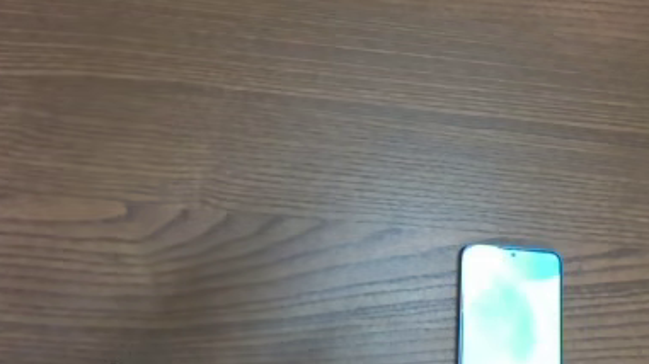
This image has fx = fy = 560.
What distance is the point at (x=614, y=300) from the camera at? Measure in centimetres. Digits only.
38.4
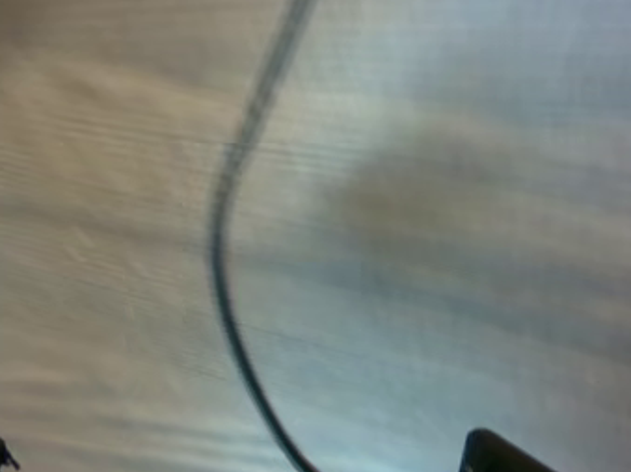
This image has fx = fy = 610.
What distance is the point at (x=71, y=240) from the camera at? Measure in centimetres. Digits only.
29.5
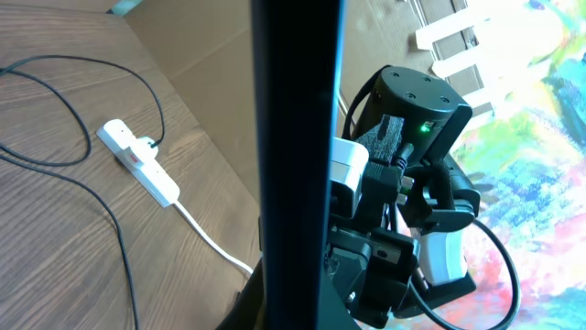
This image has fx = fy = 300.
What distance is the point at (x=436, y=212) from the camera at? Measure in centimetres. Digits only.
24.9
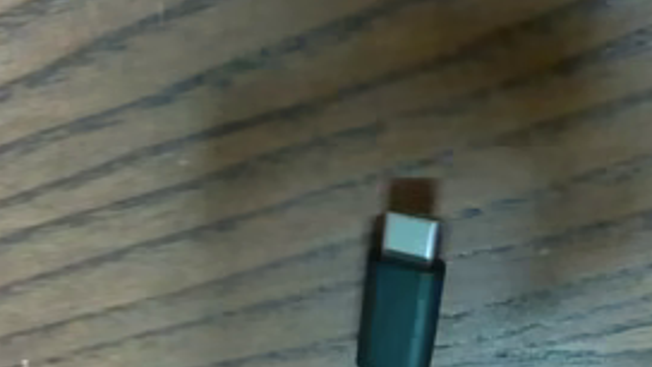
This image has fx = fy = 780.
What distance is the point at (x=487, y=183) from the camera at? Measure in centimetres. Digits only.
11.7
